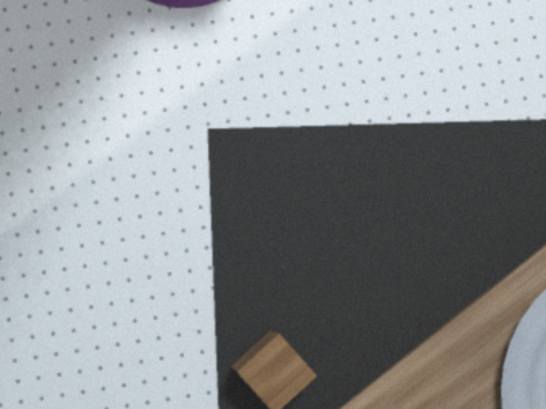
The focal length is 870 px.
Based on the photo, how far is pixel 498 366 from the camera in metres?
0.704

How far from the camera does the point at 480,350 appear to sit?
0.703 meters

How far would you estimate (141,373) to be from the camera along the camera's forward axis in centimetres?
66.6

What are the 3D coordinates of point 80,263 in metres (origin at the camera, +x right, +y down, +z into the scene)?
(-0.149, 0.046, 0.666)

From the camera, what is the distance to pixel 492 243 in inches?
28.26

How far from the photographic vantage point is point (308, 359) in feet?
2.253

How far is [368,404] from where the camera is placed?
0.685m

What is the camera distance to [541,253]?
717mm

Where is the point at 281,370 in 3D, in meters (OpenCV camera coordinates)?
(0.006, 0.122, 0.641)

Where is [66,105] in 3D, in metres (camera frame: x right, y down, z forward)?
(-0.161, -0.077, 0.675)

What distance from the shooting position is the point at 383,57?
71.8 cm

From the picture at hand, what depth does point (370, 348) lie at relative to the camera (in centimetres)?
69.5
